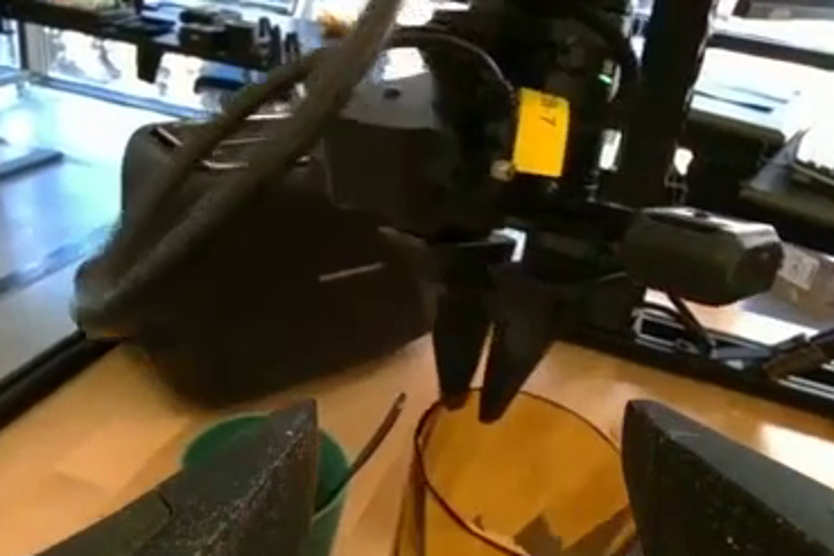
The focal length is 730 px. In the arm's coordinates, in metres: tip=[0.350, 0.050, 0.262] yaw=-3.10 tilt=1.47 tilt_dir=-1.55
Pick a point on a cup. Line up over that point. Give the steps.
Cup: pixel (516, 518)
Spot straight below the gripper: below the picture
Gap right in the picture ≈ 0.059 m
Gap up in the picture ≈ 0.137 m
Picture right, in the arm's axes = (cos(yaw), sin(yaw)) = (cos(-3.10), sin(-3.10)) = (-0.999, -0.042)
Picture up, in the arm's axes = (-sin(yaw), cos(yaw)) = (0.042, -0.999)
Move = gap right × picture right + gap up × picture up = 0.059 × (-0.999, -0.042) + 0.137 × (0.042, -0.999) = (-0.053, -0.139) m
Goal = tip + move = (0.350, 0.050) + (-0.053, -0.139) = (0.297, -0.089) m
Distance to move = √((-0.053)² + (-0.139)²) = 0.149 m
Already lined up (within 0.02 m)? 0.149 ≥ 0.02, so no
